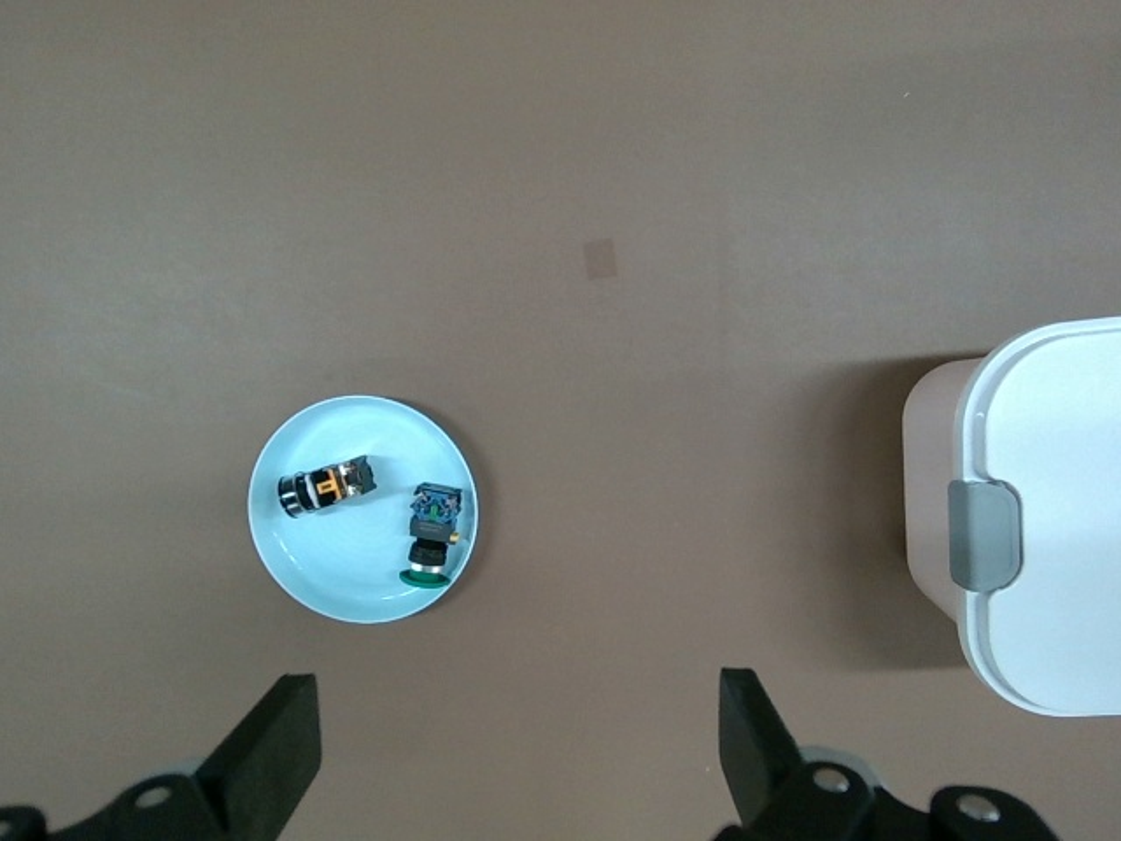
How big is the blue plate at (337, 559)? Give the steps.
Actual span ≈ 18.6 cm
Edges: (249, 509), (477, 509)
Span in pixels = 477 - 249 = 228 px
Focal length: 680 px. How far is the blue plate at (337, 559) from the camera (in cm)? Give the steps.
Distance from the camera = focal length * actual span / span in pixels = 680 * 18.6 / 228 = 55.5 cm
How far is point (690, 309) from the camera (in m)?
0.54
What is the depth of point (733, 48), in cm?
51.7
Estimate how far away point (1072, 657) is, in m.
0.40
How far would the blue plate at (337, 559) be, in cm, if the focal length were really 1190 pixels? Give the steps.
Distance from the camera = focal length * actual span / span in pixels = 1190 * 18.6 / 228 = 97.1 cm
